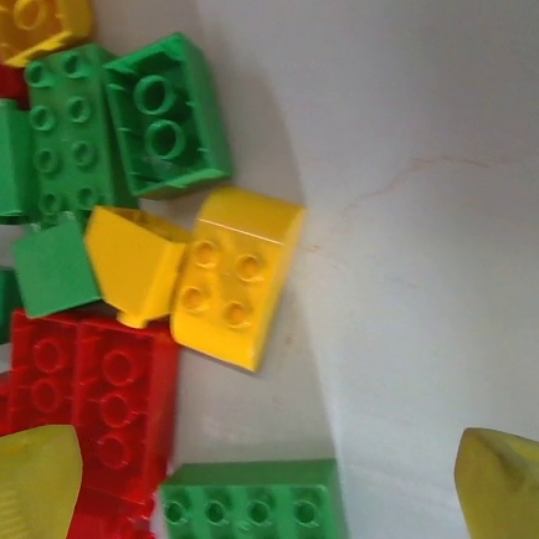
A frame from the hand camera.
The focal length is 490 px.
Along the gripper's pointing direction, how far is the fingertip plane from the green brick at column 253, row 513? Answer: 4.2 cm along the approach axis.
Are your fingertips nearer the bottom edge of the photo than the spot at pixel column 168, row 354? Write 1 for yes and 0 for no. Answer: 1.
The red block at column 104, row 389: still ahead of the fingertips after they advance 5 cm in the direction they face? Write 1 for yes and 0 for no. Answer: 1
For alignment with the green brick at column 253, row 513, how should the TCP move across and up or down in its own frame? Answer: The gripper should go 0.5 cm left and 7.4 cm down.
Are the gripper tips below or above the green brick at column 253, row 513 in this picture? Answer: In the picture, the gripper tips are above the green brick at column 253, row 513.
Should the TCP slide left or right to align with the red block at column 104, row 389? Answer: It's left for the red block at column 104, row 389.
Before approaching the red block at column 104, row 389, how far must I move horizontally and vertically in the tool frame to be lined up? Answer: Aligning the claw with the red block at column 104, row 389 in gripper coordinates takes 6.1 cm left and 4.8 cm down.
